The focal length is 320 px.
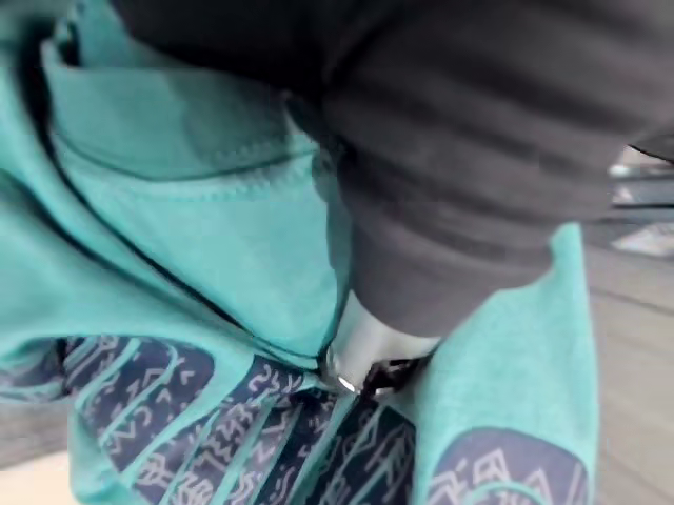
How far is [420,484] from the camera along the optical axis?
7.3 centimetres

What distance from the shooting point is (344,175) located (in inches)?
2.37

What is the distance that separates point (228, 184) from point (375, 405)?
0.218 feet

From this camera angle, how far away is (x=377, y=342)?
77mm

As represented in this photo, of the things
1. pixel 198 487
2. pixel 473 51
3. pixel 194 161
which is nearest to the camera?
pixel 473 51

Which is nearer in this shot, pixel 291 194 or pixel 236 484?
pixel 291 194

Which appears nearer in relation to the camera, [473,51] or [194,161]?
[473,51]

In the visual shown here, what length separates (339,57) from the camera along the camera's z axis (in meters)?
0.048

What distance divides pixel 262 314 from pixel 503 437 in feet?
0.214

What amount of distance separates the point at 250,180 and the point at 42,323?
5.4 cm

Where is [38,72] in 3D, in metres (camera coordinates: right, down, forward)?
(-0.059, -0.037, 0.061)

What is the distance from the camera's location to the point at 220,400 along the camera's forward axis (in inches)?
3.34

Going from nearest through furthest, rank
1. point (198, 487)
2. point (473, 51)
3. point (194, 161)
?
point (473, 51), point (194, 161), point (198, 487)

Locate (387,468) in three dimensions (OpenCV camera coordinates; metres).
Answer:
(0.011, 0.052, 0.081)

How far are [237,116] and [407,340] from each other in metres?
0.060

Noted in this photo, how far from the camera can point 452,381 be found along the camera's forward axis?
0.250 feet

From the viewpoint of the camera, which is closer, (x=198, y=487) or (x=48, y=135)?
(x=48, y=135)

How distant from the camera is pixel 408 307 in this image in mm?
68

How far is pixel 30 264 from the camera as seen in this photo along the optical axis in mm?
64

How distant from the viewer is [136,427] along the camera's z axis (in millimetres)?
86

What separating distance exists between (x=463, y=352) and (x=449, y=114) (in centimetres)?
5.6

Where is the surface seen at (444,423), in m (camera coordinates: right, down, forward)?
(0.023, 0.037, 0.074)
